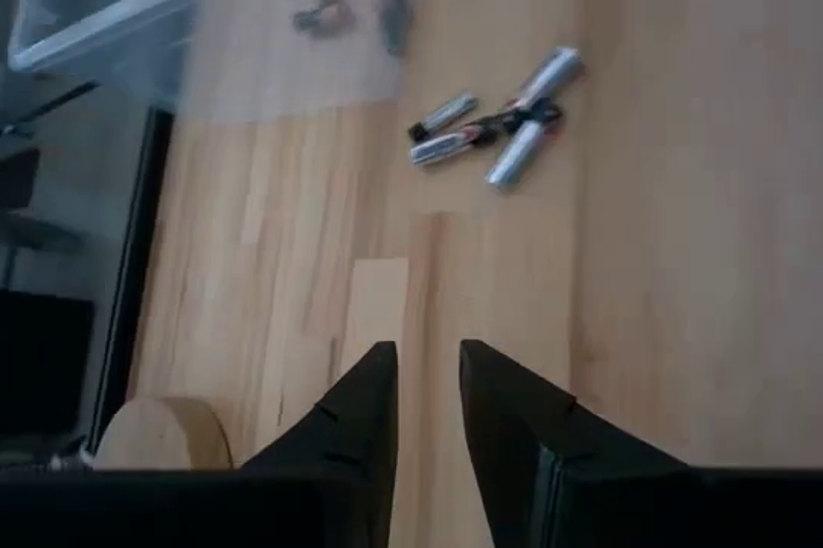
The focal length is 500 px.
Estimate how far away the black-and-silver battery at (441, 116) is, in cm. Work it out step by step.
Real size ≈ 4.4 cm
Edges: (410, 137), (474, 96)
Size in pixels = √((474 − 410)² + (137 − 96)²) = 76 px
Distance = focal length × real size / size in pixels = 500 × 4.4 / 76 = 28.9 cm
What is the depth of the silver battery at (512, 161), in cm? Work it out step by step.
Real size ≈ 3.9 cm
Edges: (495, 187), (540, 121)
Size in pixels = √((540 − 495)² + (187 − 121)²) = 80 px
Distance = focal length × real size / size in pixels = 500 × 3.9 / 80 = 24.4 cm
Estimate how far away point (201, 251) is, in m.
0.418
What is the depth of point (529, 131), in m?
0.249
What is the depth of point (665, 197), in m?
0.216
